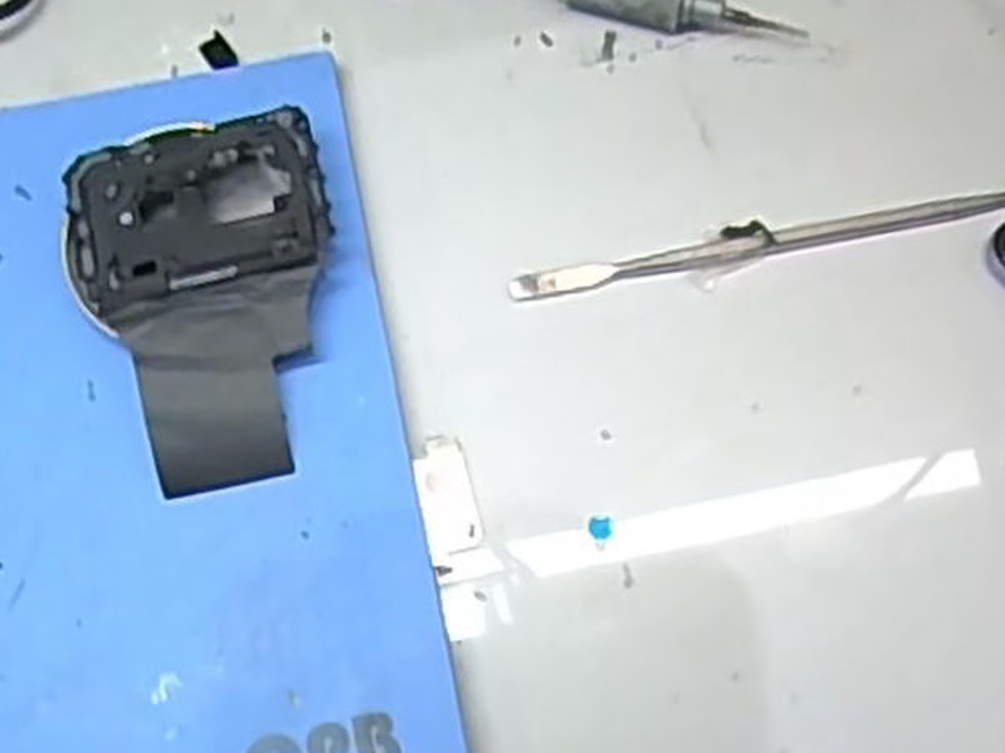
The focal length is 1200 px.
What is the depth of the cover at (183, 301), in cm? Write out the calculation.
Opposite edges: (198, 125), (198, 494)
Real size ≈ 9.7 cm
Size in pixels = 494 - 125 = 369 px
Depth = focal length × real size / size in pixels = 1200 × 9.7 / 369 = 31.5 cm
